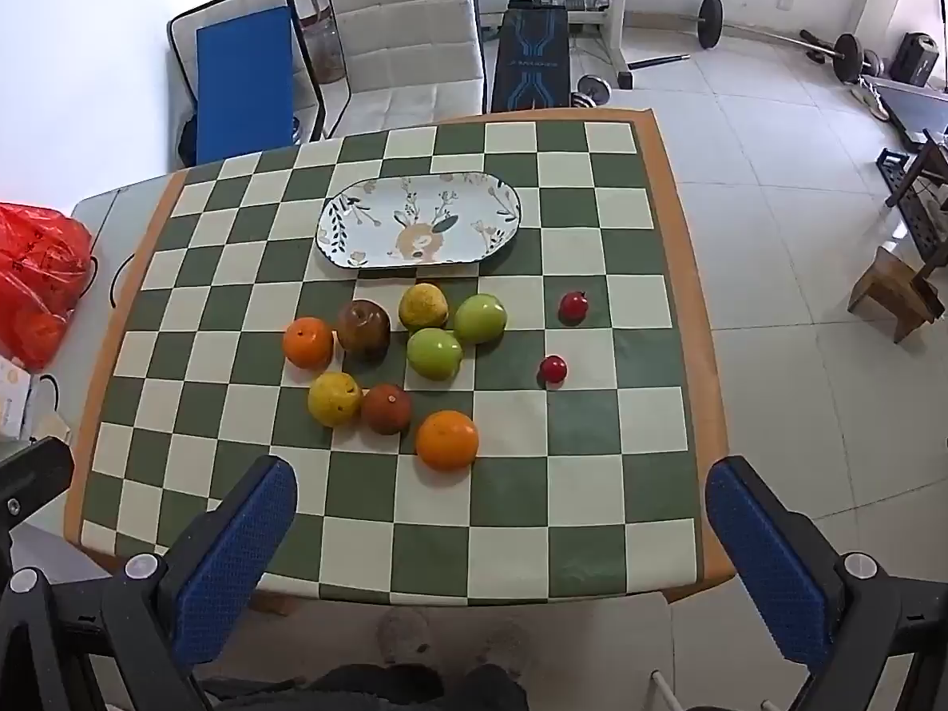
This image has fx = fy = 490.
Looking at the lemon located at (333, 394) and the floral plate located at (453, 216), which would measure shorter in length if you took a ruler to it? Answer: lemon
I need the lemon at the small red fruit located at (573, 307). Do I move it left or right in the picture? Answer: right
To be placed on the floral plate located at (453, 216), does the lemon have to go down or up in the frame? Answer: up
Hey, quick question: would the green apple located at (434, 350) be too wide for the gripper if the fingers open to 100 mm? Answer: No
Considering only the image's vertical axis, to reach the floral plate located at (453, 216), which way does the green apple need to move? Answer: up
